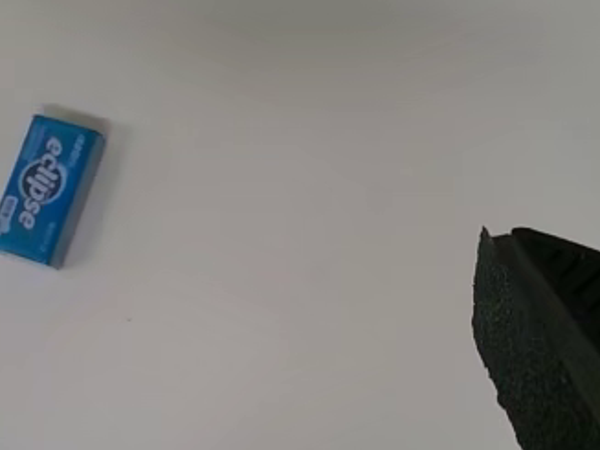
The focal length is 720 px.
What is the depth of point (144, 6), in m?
0.432
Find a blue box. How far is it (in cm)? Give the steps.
Position in the image: (55, 164)
Edge pixels: (22, 255), (71, 123)
Size in pixels = √((71 - 22)² + (255 - 123)²) = 141 px
True size ≈ 7.6 cm
Distance = focal length × true size / size in pixels = 720 × 7.6 / 141 = 38.8 cm
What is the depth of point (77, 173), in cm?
38.7
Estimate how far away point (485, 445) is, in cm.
37.2
